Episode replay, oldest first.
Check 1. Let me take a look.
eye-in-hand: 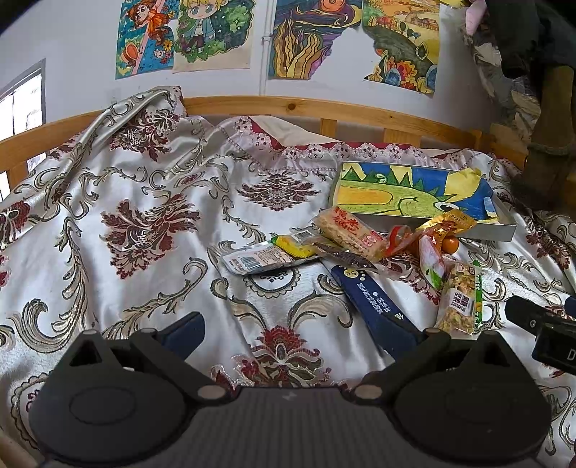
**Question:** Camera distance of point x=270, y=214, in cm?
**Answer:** 45.2 cm

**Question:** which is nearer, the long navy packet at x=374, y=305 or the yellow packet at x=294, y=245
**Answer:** the long navy packet

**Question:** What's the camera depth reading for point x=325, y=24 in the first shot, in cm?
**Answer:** 56.9 cm

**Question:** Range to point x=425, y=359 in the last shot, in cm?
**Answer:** 7.1 cm

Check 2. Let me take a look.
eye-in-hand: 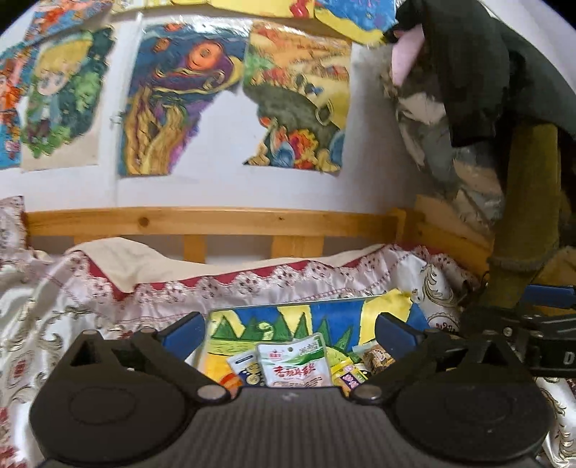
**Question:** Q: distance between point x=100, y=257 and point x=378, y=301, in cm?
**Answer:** 51.1 cm

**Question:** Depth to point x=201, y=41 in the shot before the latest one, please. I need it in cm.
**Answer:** 60.0 cm

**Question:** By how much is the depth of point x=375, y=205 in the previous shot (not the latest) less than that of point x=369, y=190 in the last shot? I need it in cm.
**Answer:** 16.6 cm

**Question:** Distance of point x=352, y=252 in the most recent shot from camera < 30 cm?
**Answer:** nope

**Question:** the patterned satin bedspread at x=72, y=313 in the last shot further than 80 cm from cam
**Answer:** nope

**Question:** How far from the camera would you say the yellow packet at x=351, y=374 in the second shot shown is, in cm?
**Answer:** 30.5 cm

